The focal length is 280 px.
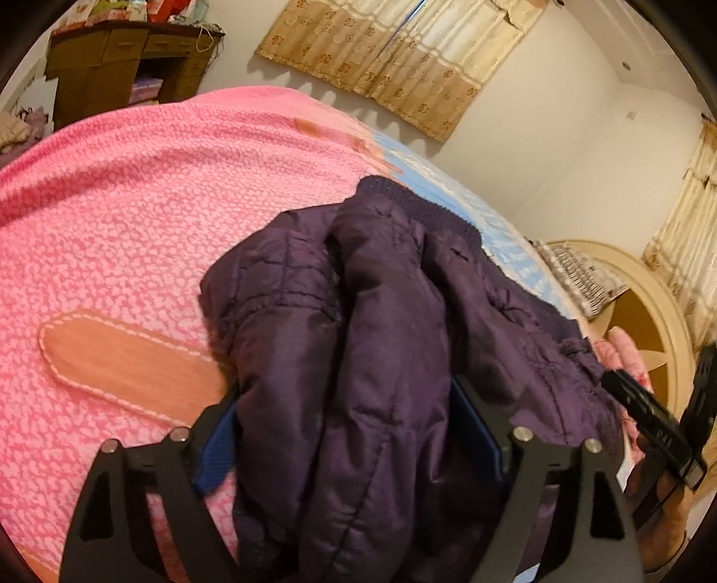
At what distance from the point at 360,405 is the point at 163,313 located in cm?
7.8

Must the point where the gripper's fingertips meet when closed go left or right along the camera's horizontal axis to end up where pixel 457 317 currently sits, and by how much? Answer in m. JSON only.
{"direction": "right", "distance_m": 0.048}

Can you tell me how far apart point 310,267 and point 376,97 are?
1852 mm

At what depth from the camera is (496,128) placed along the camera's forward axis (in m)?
1.48

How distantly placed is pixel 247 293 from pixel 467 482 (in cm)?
9.6

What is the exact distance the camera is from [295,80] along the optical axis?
4.340 ft

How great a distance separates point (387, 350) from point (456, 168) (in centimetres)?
213.8

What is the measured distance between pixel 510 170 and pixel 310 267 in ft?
7.59

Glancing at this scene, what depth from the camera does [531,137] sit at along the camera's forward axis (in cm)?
146.2

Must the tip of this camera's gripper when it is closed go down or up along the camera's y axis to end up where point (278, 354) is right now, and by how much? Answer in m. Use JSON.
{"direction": "up", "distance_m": 0.021}

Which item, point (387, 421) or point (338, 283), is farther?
point (338, 283)

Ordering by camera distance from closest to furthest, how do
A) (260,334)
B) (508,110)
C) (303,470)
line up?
1. (303,470)
2. (260,334)
3. (508,110)

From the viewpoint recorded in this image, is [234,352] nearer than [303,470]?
No

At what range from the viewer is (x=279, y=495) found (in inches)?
2.40

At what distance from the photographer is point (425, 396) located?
0.08m

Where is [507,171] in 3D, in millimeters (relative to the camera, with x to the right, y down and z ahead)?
(1250, -1081, 1702)

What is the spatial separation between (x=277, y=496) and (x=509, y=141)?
232.6 centimetres

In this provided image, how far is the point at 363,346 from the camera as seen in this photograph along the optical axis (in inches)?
3.00

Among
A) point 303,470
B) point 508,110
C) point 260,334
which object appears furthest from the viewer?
point 508,110

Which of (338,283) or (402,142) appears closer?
(338,283)

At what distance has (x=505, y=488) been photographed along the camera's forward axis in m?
0.05

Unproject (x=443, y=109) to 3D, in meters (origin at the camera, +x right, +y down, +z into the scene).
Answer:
(0.635, -1.344, 1.411)

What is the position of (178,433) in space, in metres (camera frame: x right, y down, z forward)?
(-0.050, 0.037, 0.062)

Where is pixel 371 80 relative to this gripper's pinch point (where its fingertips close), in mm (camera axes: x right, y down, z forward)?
(136, -1472, 1148)

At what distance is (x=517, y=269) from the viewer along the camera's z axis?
429 mm

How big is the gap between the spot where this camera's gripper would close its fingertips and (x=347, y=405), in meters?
0.06

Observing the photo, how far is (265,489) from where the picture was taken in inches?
2.48
